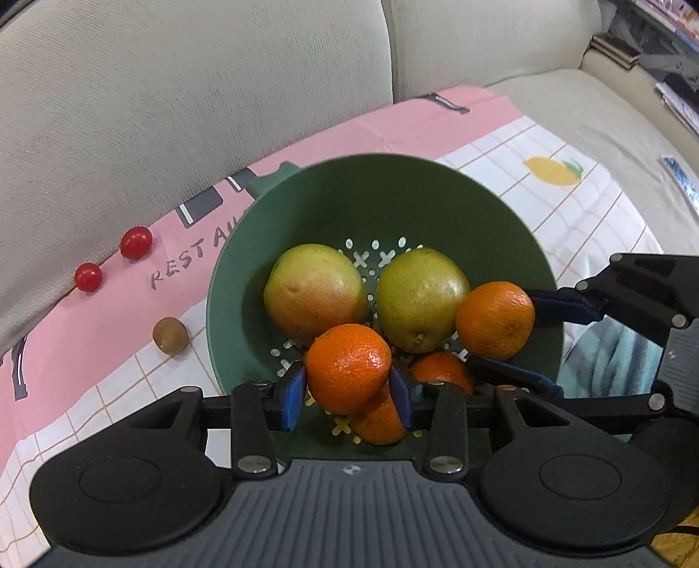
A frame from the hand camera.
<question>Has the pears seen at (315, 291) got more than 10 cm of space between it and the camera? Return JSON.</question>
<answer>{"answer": true}</answer>
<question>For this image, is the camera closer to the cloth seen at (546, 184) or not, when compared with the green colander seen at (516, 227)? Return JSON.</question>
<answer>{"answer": false}</answer>
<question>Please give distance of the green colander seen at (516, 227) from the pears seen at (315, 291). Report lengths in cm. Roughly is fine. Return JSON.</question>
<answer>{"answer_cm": 13}</answer>
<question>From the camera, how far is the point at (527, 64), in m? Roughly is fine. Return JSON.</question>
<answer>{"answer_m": 0.45}</answer>
